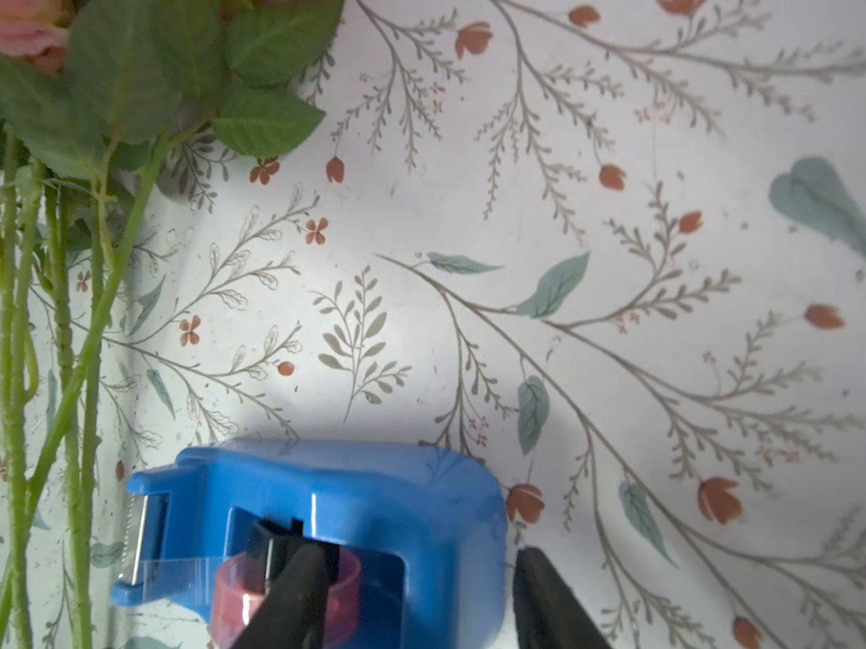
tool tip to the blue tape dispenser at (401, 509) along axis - 0.4 in
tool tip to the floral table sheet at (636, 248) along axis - 2.9 in
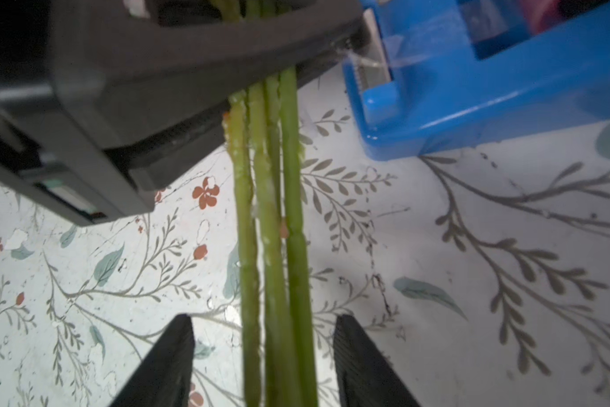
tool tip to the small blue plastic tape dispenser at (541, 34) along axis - 1.0 in
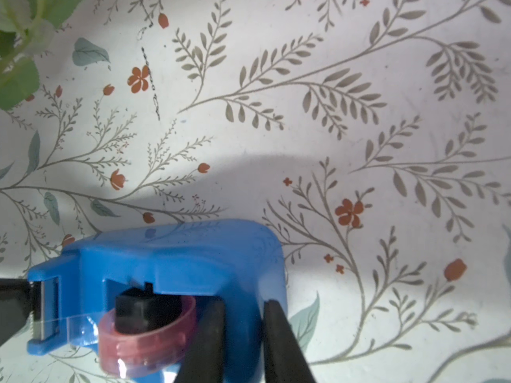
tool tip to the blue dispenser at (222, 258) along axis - 0.3 in
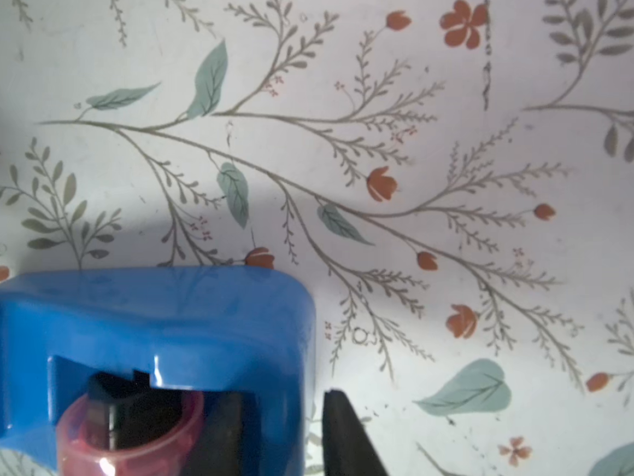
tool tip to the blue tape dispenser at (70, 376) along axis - 0.5 in
